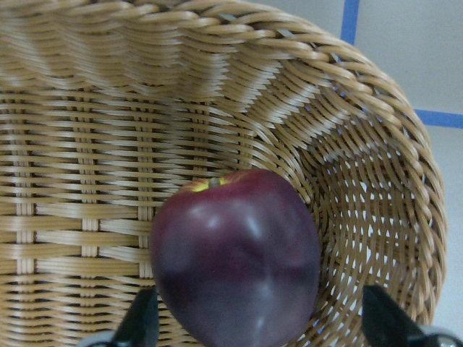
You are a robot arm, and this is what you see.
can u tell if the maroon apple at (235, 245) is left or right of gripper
left
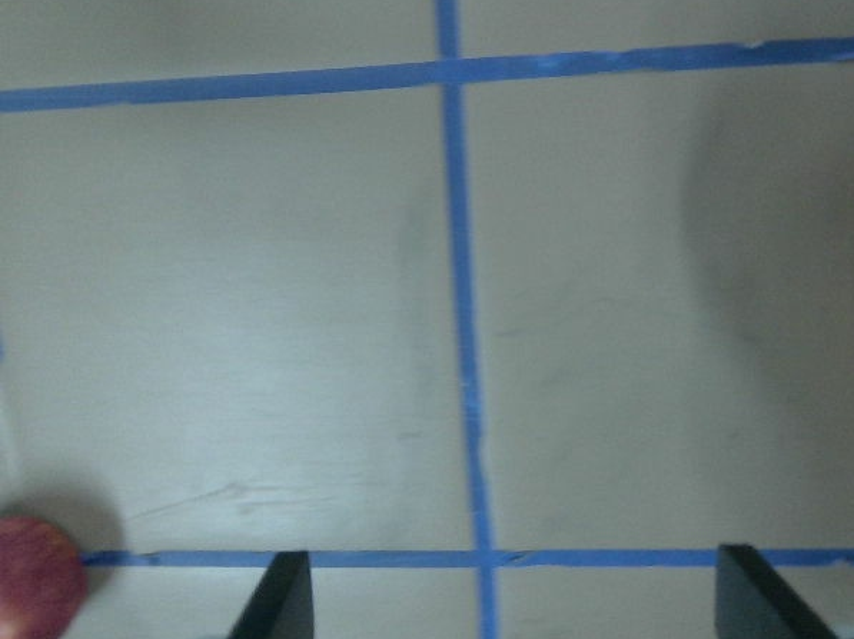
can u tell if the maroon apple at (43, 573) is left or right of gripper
left
